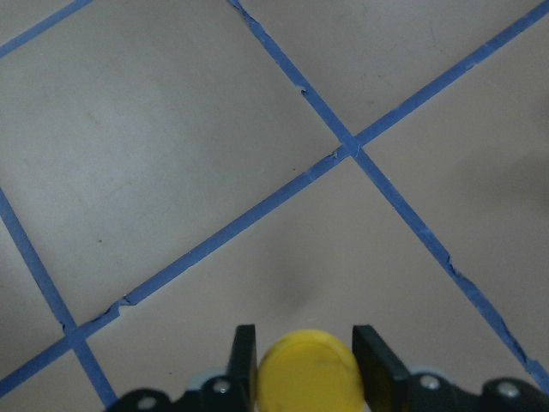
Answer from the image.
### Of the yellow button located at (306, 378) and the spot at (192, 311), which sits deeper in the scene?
spot at (192, 311)

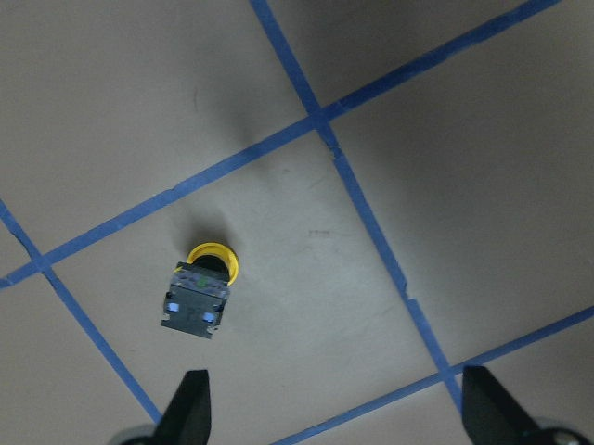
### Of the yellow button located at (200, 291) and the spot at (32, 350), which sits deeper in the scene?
spot at (32, 350)

